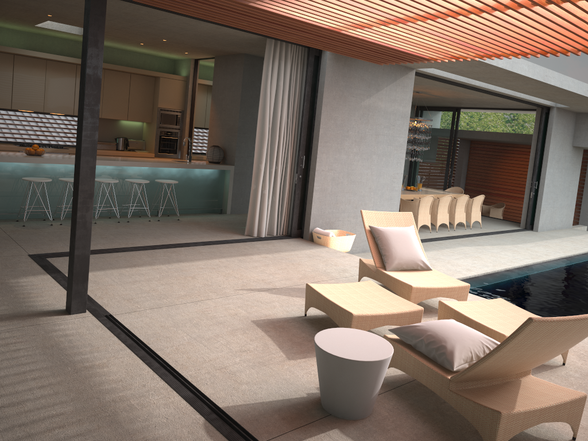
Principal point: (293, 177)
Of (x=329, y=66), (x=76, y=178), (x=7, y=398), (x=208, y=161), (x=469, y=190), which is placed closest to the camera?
(x=7, y=398)

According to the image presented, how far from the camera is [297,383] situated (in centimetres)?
328

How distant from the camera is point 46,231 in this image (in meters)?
6.64

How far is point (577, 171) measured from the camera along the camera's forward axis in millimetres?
14548

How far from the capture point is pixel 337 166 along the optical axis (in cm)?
802

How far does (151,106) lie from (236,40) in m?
3.39

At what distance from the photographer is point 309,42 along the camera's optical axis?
641cm

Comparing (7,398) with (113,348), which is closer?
(7,398)

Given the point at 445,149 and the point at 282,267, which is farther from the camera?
the point at 445,149

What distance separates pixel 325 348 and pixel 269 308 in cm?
177

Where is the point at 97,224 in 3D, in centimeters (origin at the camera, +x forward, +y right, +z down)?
(740, -287, 68)

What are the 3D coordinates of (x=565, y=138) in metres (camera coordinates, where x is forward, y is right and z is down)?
(13.69, 7.34, -1.07)

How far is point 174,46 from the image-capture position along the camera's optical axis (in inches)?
361

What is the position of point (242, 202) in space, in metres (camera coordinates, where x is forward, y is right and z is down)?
(9.57, -0.98, 0.47)

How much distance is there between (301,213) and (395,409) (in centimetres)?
497

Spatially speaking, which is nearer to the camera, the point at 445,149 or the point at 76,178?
the point at 76,178

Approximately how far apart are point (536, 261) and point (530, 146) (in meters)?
9.68

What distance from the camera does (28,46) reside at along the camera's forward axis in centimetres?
927

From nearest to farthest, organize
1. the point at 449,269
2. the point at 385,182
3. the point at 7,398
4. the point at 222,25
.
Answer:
the point at 7,398
the point at 222,25
the point at 449,269
the point at 385,182

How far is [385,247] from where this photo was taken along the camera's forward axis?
5.43m

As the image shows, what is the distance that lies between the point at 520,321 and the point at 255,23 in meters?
4.01

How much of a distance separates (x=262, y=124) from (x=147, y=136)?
419cm

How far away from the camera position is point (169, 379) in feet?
10.2
